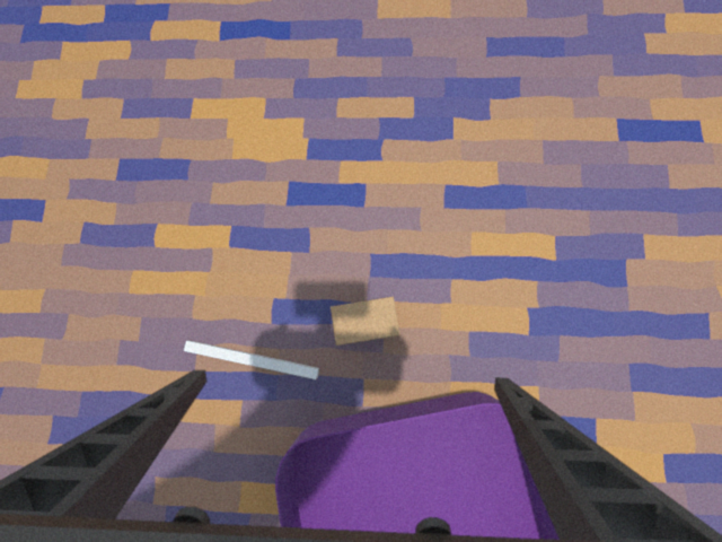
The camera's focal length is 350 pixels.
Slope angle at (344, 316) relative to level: 0 degrees
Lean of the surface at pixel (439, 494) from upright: 90 degrees
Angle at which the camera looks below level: 80 degrees
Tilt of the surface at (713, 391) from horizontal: 0 degrees
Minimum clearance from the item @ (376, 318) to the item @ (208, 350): 3.0 centimeters
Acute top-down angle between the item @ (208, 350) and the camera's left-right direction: 11 degrees
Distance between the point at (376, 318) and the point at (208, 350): 17.1 centimeters
